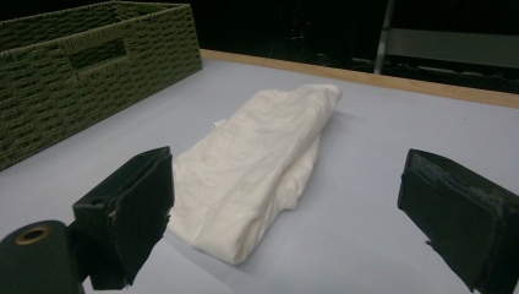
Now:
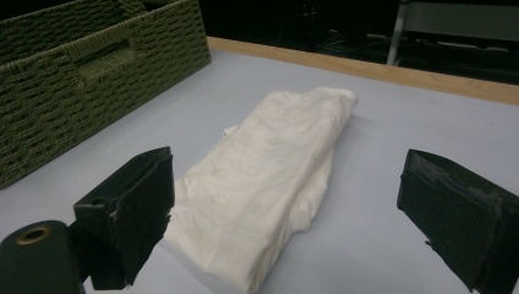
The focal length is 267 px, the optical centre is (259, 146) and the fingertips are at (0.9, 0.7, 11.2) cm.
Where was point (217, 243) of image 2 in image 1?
[204, 219]
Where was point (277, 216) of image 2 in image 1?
[264, 190]
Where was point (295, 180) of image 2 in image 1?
[283, 159]
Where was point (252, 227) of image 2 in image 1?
[240, 201]
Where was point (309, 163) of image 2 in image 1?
[295, 145]
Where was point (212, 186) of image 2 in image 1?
[201, 171]
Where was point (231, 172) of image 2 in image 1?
[220, 158]
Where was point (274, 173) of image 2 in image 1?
[262, 157]
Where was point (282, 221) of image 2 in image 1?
[269, 196]
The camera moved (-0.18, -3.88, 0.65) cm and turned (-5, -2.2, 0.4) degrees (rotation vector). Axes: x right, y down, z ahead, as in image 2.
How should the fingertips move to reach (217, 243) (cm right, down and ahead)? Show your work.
In image 1: (204, 219)
Lens distortion: small
Without the rotation = (204, 219) rotated by (5, 2.2, -0.4) degrees = (216, 194)
Disparity in y = 194 - 243 = -49 px
Pixels from centre = 194 - 146 = 48 px
Depth = (focal length * move down - pixels from centre * move ahead) / disparity = (267 * (-3.88) - 48 * 0.65) / (-49) = (-1035.96 - 31.2) / (-49) = -1067.16 / (-49) = 21.8 cm
Right of the camera = (x - centre x) * depth / focal length = (217 - 259) * 21.8 / 267 = -3.4 cm
Down from the camera = (y - centre y) * depth / focal length = (243 - 146) * 21.8 / 267 = 7.9 cm
Offset = (right, down, depth) - fingertips = (-3.4, 7.9, 21.8) - (0.9, 0.7, 11.2) = (-4.3, 7.2, 10.6) cm
If I closed now, would that point be between the fingertips? no
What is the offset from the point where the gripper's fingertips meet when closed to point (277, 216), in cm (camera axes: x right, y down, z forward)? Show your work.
In image 1: (264, 190)
Lens distortion: small
Without the rotation = (264, 190) rotated by (5, 2.2, -0.4) degrees = (274, 166)
Disparity in y = 166 - 216 = -50 px
Pixels from centre = 166 - 146 = 20 px
Depth = (focal length * move down - pixels from centre * move ahead) / disparity = (267 * (-3.88) - 20 * 0.65) / (-50) = (-1035.96 - 13) / (-50) = -1048.96 / (-50) = 21.0 cm
Right of the camera = (x - centre x) * depth / focal length = (277 - 259) * 21.0 / 267 = 1.4 cm
Down from the camera = (y - centre y) * depth / focal length = (216 - 146) * 21.0 / 267 = 5.5 cm
Offset = (right, down, depth) - fingertips = (1.4, 5.5, 21.0) - (0.9, 0.7, 11.2) = (0.5, 4.8, 9.8) cm
If I closed now, would that point be between the fingertips? no
